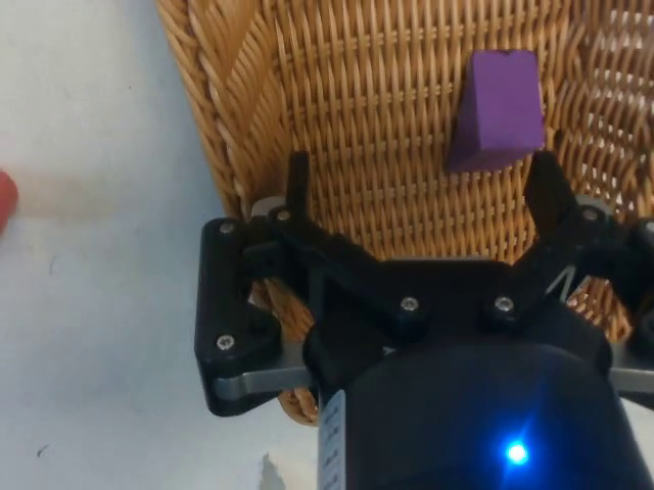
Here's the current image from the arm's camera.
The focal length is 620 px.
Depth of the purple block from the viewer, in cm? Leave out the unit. 26.8
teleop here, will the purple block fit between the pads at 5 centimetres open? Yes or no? Yes.
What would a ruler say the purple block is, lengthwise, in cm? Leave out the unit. 5.3
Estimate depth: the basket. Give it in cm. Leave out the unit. 27.2
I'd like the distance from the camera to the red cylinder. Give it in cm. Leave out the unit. 28.8
